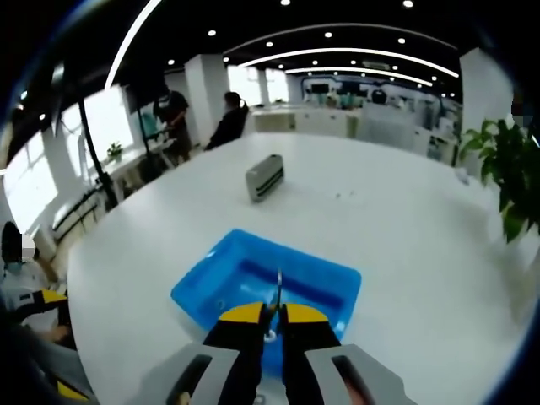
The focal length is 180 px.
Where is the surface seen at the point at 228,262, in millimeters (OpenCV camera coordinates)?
(-59, 64, 231)

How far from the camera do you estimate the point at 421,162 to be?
516 millimetres

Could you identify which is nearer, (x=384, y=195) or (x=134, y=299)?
(x=134, y=299)

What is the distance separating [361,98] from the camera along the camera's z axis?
3.668 m

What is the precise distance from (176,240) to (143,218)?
18.2cm

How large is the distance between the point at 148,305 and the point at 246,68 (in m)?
6.062

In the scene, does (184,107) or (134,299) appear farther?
(184,107)

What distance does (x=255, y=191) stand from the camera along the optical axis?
14.22 inches

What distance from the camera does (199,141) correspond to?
3.762 meters

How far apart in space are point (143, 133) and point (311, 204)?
5.569 ft

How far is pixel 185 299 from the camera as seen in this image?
6.47 inches

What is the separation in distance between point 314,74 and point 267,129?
359.5 cm

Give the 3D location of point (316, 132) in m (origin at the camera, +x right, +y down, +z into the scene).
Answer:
(0.631, -1.170, 2.291)

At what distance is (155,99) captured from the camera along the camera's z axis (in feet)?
3.607

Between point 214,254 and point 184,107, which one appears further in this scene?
point 184,107

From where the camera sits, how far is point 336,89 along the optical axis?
3882 millimetres

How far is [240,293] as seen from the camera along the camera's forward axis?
212 millimetres
